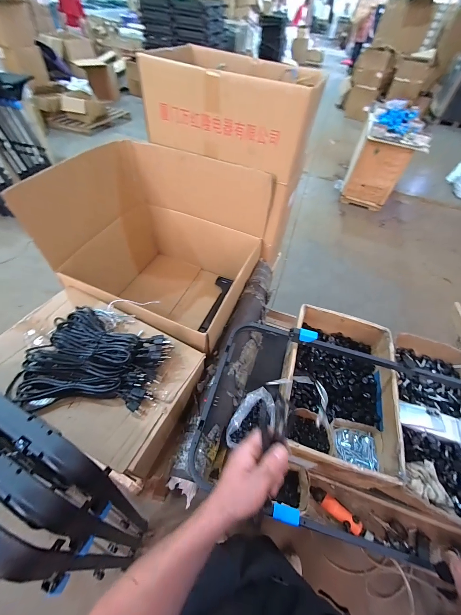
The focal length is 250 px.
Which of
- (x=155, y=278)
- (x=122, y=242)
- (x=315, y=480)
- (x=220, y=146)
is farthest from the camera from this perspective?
(x=155, y=278)

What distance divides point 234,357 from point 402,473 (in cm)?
53.7

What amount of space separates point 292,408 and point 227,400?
258mm

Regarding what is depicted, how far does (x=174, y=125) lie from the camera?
0.878m

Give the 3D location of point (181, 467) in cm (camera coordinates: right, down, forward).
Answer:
(-11.9, 39.3, 60.1)

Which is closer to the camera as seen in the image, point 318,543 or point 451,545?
point 451,545

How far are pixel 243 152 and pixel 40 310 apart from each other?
2.717 ft

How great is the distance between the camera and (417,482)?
2.177ft

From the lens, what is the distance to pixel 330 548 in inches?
45.68

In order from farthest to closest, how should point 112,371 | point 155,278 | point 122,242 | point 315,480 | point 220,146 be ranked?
1. point 155,278
2. point 122,242
3. point 220,146
4. point 315,480
5. point 112,371

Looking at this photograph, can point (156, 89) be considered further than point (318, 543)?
No

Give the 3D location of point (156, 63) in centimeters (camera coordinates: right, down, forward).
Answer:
(-21.8, -72.1, 77.6)

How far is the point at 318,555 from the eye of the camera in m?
1.158

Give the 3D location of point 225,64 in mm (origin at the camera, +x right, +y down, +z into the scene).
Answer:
(-18, -937, 1007)

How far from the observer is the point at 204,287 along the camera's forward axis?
47.56 inches

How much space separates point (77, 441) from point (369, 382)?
0.922 meters

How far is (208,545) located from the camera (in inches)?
13.21

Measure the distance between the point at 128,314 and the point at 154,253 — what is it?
1.872ft

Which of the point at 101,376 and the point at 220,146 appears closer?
the point at 101,376

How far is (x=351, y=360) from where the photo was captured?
0.968 metres

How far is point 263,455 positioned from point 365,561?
51.26 inches

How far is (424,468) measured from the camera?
2.300 feet

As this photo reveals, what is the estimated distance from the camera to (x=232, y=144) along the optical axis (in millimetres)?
856
